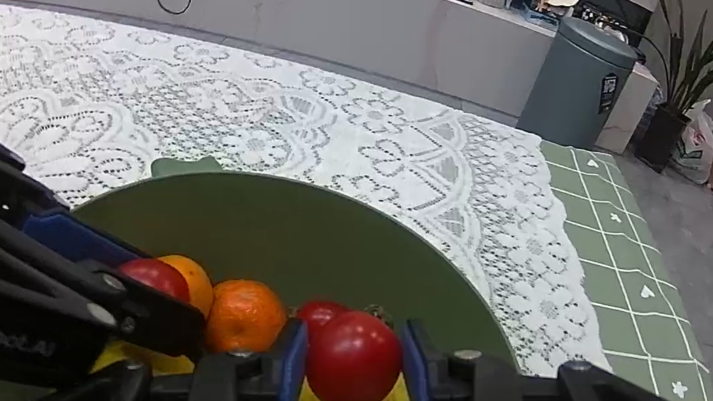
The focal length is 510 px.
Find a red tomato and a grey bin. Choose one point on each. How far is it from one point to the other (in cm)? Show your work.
Red tomato: pixel (354, 358), depth ≈ 13.7 cm
Grey bin: pixel (587, 66), depth ≈ 124.5 cm
Difference across the image ≈ 76.5 cm
Depth difference = 124.5 - 13.7 = 110.8 cm
Distance = √(difference across the image² + depth difference²) = √(76.5² + 110.8²) = 134.6 cm
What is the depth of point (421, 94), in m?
1.56
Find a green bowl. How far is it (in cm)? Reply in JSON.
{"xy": [301, 238], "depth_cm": 24.3}
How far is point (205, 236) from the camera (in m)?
0.23
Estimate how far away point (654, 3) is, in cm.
152.8
